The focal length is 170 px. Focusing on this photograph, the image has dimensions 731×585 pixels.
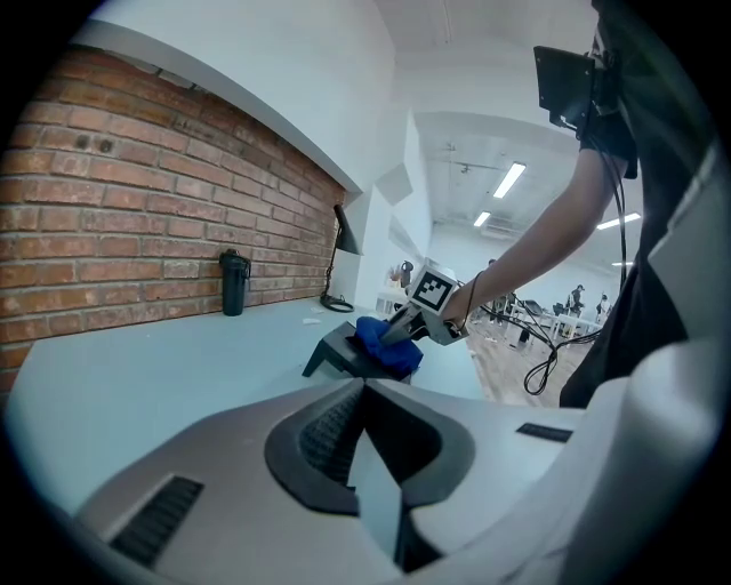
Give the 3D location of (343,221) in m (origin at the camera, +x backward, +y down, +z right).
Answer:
(-0.815, -0.346, -0.109)

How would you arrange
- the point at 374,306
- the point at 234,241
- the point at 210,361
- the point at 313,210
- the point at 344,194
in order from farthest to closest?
1. the point at 374,306
2. the point at 344,194
3. the point at 313,210
4. the point at 234,241
5. the point at 210,361

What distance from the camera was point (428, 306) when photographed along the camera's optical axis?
28.2 cm

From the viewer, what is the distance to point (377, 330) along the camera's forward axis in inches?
13.75

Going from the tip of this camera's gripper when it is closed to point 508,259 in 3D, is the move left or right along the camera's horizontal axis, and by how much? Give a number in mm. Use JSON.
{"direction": "right", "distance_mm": 254}

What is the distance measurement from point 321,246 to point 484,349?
324.3cm

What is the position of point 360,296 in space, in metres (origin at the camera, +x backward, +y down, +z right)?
(-1.088, 0.036, -0.031)

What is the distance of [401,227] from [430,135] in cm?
173.7

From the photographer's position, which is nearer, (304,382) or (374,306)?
(304,382)

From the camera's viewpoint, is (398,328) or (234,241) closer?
(398,328)

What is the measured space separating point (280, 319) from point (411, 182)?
124.9cm

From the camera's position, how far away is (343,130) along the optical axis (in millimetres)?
641

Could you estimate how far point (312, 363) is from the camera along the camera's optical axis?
1.005ft

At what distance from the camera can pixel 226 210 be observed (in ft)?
1.459

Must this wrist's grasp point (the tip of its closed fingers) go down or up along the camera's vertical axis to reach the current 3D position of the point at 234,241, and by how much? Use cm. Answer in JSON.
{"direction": "up", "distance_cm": 22.4}

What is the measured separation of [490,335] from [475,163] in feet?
12.061

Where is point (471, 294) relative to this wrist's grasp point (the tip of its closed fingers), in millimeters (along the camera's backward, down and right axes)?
(-183, -47, 189)

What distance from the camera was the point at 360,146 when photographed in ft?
2.609

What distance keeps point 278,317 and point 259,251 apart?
0.876ft

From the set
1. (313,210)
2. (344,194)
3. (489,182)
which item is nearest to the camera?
(313,210)

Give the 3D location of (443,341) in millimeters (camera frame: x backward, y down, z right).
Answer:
(-314, 98, 153)

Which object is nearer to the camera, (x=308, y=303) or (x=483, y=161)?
(x=308, y=303)

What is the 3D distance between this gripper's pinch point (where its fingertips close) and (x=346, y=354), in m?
0.193

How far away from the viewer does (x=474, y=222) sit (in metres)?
4.400

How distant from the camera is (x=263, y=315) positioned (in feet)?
1.838

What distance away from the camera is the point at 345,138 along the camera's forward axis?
673 millimetres

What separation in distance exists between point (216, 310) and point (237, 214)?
13.27 inches
